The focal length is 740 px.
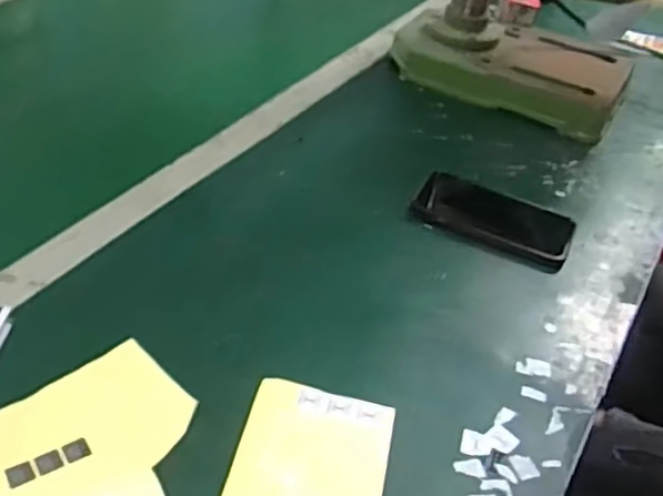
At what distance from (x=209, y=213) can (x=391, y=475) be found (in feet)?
0.915

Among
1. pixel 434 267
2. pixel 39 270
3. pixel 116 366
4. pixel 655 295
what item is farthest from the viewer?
pixel 655 295

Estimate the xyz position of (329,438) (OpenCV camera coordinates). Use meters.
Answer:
(-0.002, 0.127, 0.500)

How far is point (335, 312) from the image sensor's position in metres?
0.585

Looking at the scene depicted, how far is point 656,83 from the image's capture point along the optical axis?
3.088 ft

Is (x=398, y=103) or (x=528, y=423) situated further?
(x=398, y=103)

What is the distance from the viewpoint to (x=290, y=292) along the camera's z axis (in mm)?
594

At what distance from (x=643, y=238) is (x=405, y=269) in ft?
0.787

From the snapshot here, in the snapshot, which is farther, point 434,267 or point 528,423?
point 434,267

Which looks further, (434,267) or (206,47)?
(206,47)

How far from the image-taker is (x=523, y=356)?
0.576 m

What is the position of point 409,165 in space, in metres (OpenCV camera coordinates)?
(0.080, -0.085, 0.763)

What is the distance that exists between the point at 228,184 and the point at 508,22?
0.501 m

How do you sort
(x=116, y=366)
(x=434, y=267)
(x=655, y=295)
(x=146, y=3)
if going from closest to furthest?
1. (x=116, y=366)
2. (x=434, y=267)
3. (x=655, y=295)
4. (x=146, y=3)

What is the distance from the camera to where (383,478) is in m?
0.482

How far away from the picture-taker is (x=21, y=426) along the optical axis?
476 mm

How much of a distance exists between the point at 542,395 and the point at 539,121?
0.411 m

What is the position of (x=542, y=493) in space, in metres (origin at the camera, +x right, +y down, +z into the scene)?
(0.136, 0.158, 0.489)

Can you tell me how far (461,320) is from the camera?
0.596m

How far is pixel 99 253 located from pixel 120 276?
0.123 ft

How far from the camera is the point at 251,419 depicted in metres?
0.499

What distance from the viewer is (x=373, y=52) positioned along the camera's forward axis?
37.07 inches

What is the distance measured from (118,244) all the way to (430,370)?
27.1 cm
